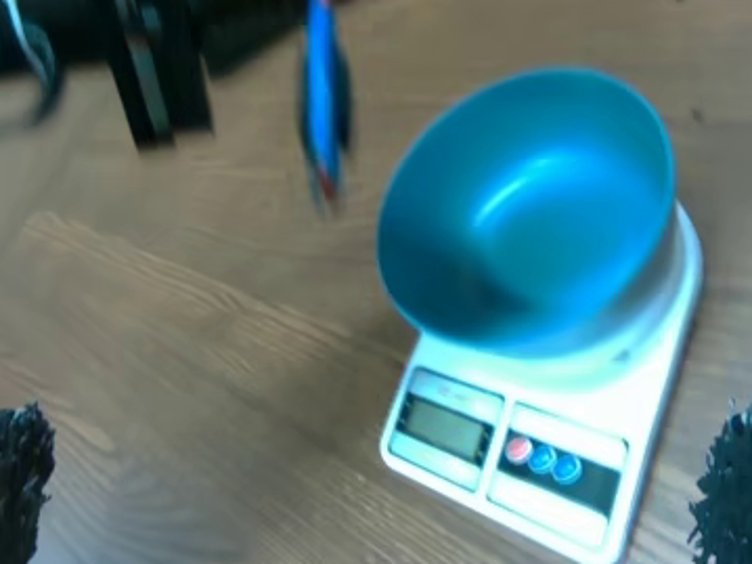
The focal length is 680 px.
Which side edge of the image is the white scale at (524,435) not close to, left or right? Return JSON. -> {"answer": "left"}
Would the part of the white scale at (524,435) be in the half of this photo touching the neighbouring image if the neighbour went on the right? Return JSON. -> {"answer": "yes"}
